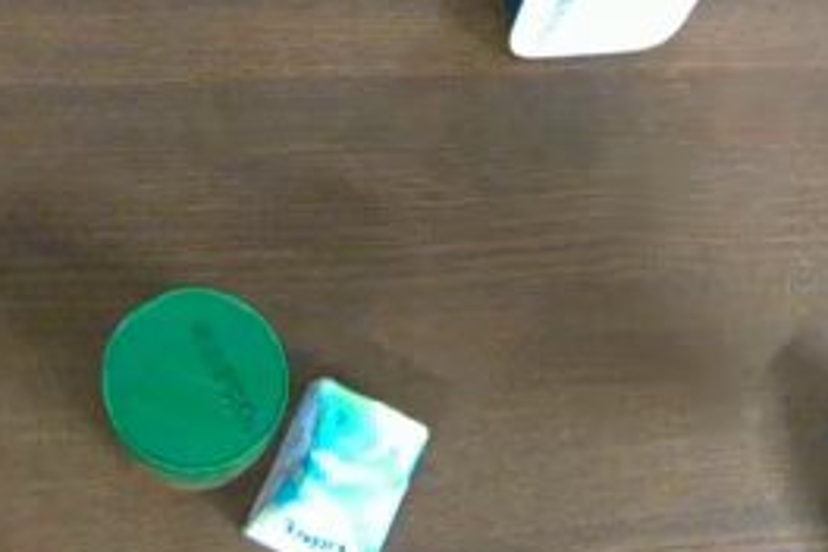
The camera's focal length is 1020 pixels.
> How much jaw opening does the green lid require?
A: 19 mm
B: 118 mm
C: 64 mm
D: 34 mm
C
> Estimate depth: the green lid.
A: 218 mm
B: 604 mm
C: 363 mm
C
